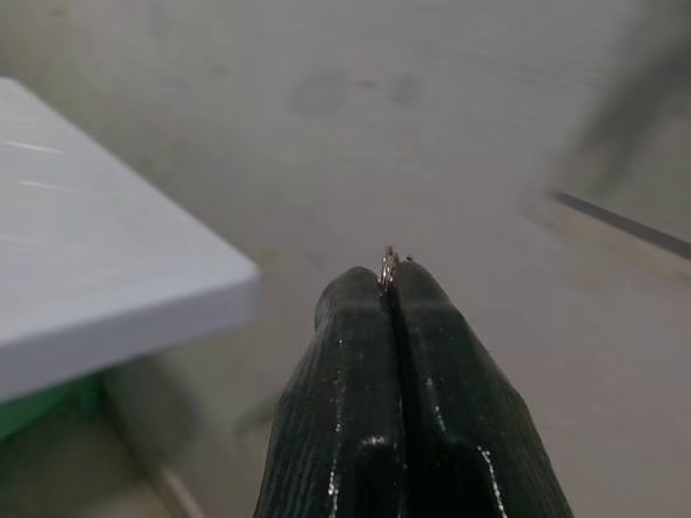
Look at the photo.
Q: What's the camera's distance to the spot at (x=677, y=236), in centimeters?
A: 27.4 cm.
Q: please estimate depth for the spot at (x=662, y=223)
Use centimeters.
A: 27.8 cm.
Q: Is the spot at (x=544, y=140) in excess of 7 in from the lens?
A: Yes.
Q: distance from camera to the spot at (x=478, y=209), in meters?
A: 0.357 m.
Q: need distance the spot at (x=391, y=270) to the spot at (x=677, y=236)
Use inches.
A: 10.0 in.
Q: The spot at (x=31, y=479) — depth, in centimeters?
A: 85.1 cm.
